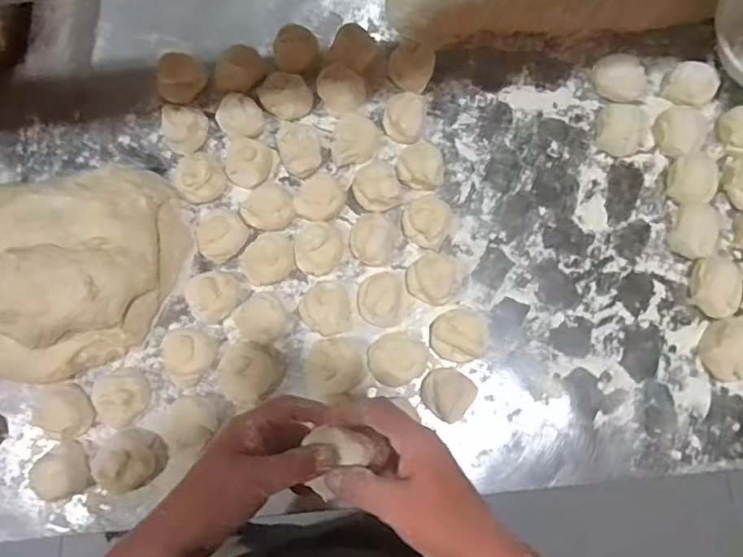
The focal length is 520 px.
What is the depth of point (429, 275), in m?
0.522
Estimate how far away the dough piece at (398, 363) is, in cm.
52.7
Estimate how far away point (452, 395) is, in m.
0.499
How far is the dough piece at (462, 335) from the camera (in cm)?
53.2
